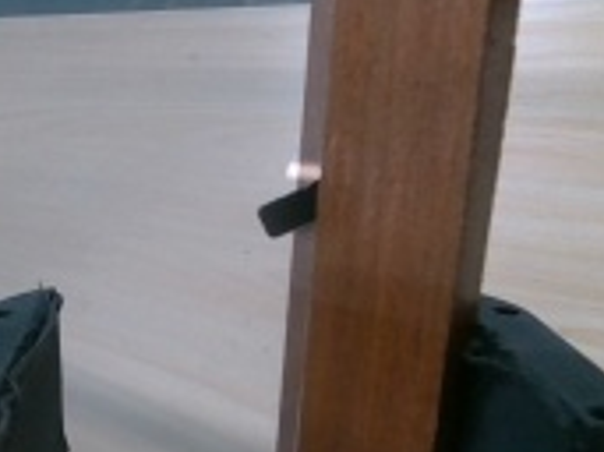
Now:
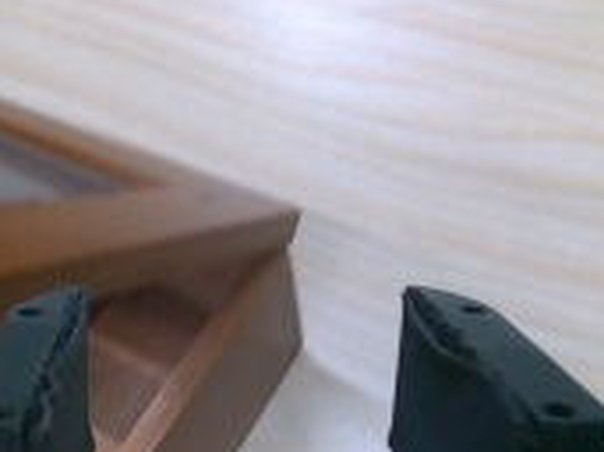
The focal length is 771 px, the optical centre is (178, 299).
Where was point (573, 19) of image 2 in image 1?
out of view
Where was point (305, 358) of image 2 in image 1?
out of view
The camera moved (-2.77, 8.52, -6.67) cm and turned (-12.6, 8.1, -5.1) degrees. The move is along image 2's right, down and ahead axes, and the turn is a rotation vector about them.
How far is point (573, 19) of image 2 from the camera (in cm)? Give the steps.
In image 1: out of view, so can't triangulate
Depth by eye ≈ 27.7 cm
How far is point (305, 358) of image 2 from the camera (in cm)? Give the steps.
In image 1: out of view, so can't triangulate
Depth by eye ≈ 23.1 cm
